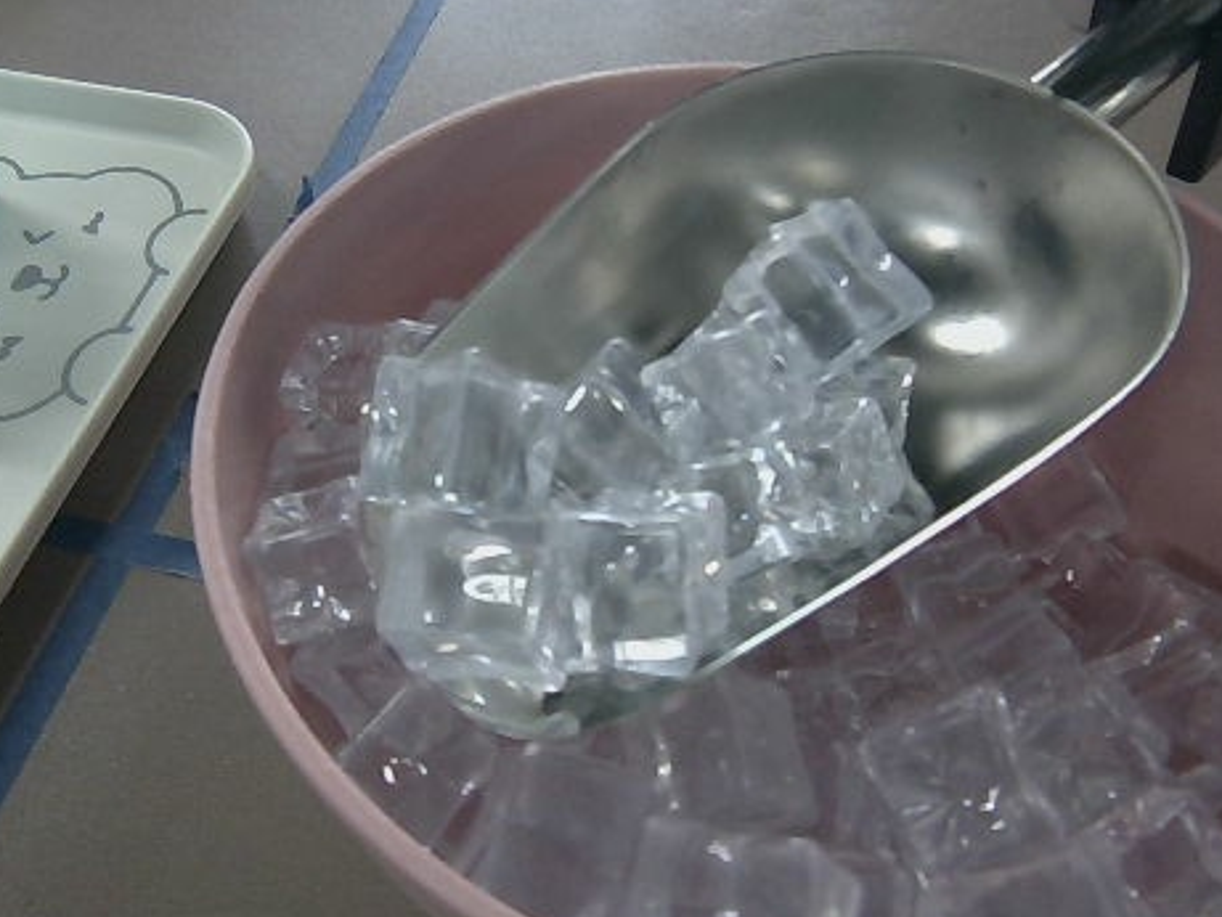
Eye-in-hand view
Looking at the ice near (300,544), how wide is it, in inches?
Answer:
0.7 inches
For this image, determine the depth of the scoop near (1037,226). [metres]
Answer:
0.213 metres
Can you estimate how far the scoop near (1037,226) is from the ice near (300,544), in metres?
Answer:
0.137 metres
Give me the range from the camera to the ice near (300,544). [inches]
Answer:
8.0 inches
